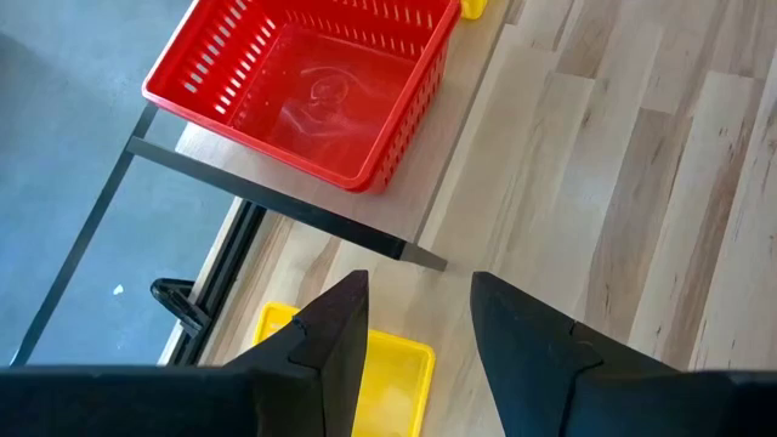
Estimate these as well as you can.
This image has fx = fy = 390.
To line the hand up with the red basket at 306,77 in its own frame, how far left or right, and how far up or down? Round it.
7 centimeters to the left and 6 centimeters up
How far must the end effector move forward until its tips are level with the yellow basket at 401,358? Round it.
~20 centimeters
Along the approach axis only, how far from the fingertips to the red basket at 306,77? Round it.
~20 centimeters
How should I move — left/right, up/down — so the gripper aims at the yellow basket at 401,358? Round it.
0 centimeters to the left and 18 centimeters down
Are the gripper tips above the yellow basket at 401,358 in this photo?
yes
